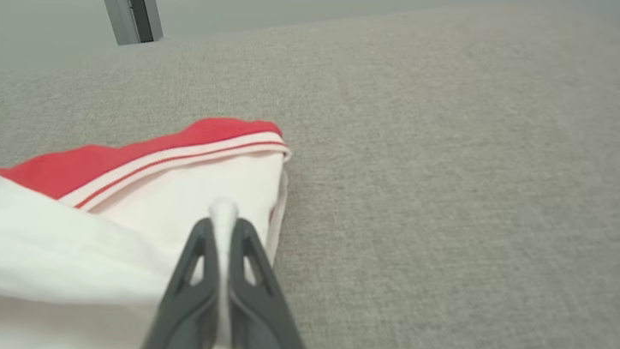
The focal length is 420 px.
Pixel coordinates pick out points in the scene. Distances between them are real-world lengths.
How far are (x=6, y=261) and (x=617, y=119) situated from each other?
0.914 feet

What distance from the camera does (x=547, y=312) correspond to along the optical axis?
145 mm

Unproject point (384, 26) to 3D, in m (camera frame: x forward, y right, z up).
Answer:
(0.355, 0.054, 0.111)

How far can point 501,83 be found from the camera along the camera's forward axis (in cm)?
26.9

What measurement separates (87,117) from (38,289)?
15.7 centimetres

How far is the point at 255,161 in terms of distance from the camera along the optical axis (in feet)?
0.531

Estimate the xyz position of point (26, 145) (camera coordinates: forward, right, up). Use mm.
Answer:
(211, -154, 18)

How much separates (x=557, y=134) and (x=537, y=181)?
43 mm

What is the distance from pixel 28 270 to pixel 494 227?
16.5 cm

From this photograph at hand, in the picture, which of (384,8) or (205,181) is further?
(384,8)

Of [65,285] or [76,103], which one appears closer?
[65,285]

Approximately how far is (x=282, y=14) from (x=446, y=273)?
2.031 feet

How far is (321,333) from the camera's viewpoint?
0.439 ft

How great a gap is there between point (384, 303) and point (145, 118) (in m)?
0.166

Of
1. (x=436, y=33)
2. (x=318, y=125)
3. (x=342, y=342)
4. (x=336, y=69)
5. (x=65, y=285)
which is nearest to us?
(x=65, y=285)

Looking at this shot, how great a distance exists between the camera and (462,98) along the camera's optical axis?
25.5cm

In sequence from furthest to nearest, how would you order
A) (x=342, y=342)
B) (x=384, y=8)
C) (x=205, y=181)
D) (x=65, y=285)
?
1. (x=384, y=8)
2. (x=205, y=181)
3. (x=342, y=342)
4. (x=65, y=285)

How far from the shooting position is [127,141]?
8.36 inches

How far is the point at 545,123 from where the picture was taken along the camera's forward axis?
23.5 centimetres

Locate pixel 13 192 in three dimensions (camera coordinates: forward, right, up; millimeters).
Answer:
(120, -95, -4)

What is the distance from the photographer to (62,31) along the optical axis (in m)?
0.638

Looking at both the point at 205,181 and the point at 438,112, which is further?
the point at 438,112

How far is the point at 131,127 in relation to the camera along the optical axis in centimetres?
22.4
